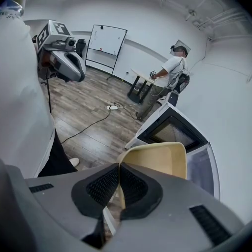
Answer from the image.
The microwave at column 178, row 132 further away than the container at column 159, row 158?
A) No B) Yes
B
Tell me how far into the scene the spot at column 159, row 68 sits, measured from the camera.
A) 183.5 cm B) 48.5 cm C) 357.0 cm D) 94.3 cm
A
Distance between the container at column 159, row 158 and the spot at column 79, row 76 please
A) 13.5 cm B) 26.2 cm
B
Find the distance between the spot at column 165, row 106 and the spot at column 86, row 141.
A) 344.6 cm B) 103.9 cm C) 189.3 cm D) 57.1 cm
B
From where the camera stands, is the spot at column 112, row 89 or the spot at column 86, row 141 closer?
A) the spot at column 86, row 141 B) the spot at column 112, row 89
A
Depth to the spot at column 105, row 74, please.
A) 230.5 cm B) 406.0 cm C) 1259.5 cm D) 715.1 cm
A
